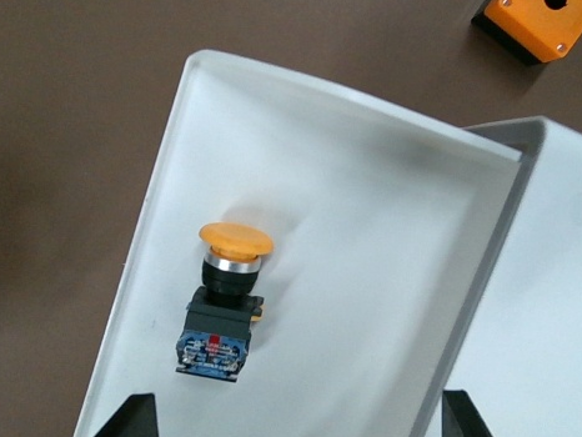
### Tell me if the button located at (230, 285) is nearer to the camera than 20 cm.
no

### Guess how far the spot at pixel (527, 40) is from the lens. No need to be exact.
The depth is 41 cm.

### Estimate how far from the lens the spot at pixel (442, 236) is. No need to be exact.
It's about 27 cm away.

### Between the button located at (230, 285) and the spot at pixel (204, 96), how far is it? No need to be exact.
Close to 10 cm.

